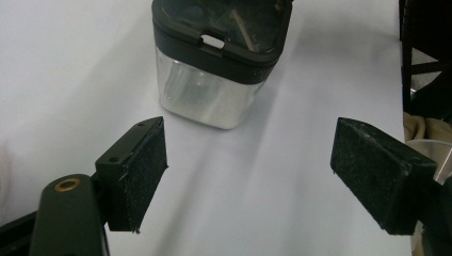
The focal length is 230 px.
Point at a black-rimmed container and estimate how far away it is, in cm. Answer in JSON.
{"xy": [220, 37], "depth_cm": 12.0}
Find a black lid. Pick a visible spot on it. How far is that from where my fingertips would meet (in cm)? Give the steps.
Where the fingertips would meet: at (246, 132), depth: about 11.2 cm
Black lid: at (245, 22), depth: about 13.0 cm
Forward = object depth - fingertip depth = 13.0 - 11.2 = 1.8 cm
Right of the fingertips: about 0.1 cm
Down from the fingertips: about -6.1 cm
Total distance = sqrt(forward^2 + right^2 + down^2) = sqrt(1.8^2 + 0.1^2 + (-6.1)^2) = 6.4 cm
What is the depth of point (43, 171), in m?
0.154
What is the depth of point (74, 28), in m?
0.208
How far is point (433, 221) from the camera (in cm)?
6.4
